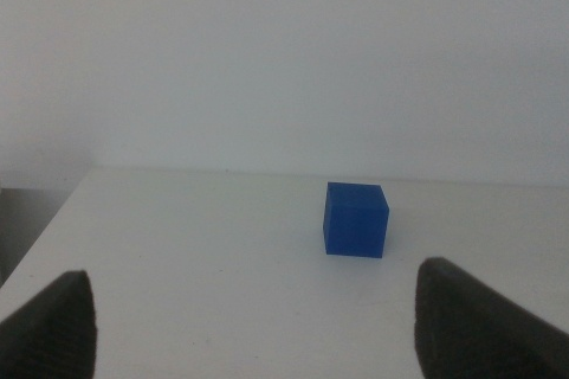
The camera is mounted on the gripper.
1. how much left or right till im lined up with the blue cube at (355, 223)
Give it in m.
Right 0.098 metres
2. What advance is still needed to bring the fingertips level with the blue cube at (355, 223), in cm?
Approximately 33.4 centimetres
